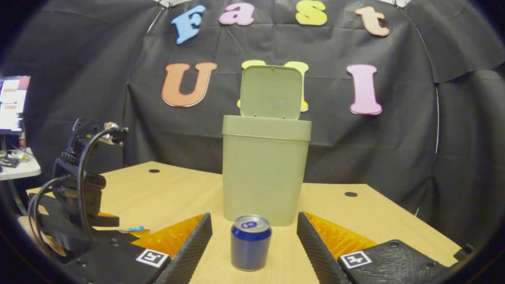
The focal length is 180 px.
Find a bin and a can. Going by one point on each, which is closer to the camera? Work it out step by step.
Bin: pixel (265, 177), depth ≈ 38.3 cm
Can: pixel (249, 242), depth ≈ 21.2 cm
Depths: 21.2 < 38.3
Closer: can
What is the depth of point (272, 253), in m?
0.287
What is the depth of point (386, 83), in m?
0.691
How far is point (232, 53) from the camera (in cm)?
89.3
